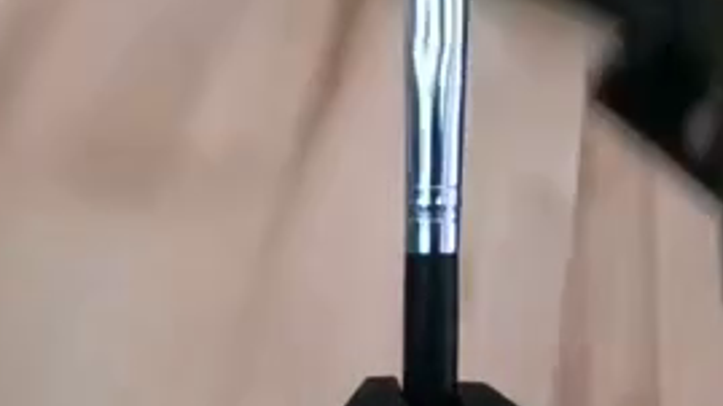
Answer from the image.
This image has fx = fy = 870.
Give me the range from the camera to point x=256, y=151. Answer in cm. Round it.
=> 39 cm
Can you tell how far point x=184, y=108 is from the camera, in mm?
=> 388 mm
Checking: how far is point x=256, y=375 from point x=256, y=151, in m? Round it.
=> 0.11 m
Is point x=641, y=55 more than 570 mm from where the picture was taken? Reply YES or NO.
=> NO
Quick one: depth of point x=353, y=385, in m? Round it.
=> 0.33 m
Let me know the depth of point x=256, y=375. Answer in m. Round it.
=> 0.32 m
